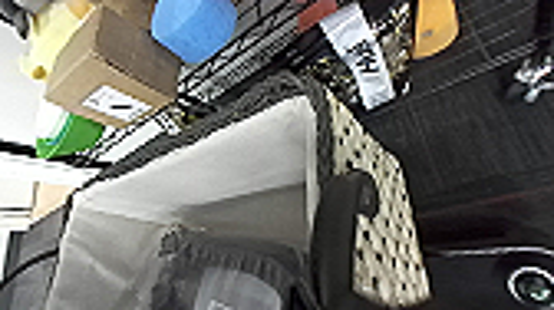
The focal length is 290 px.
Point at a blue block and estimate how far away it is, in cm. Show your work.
Location: (192, 24)
Endpoints: (153, 31), (232, 31)
Apparent size = 232 - 153 = 79 px
Actual size ≈ 11.2 cm
Depth = focal length * actual size / apparent size = 290 * 11.2 / 79 = 41.1 cm
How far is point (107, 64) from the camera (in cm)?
38.6
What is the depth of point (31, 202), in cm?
244.6
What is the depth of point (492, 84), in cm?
62.6
